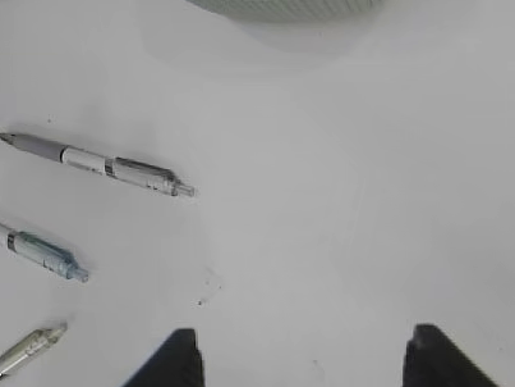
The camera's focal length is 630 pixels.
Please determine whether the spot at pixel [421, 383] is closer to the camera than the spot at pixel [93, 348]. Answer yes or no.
Yes
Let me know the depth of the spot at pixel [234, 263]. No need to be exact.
Close to 41 cm.
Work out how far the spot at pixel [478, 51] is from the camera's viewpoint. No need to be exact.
37 cm.
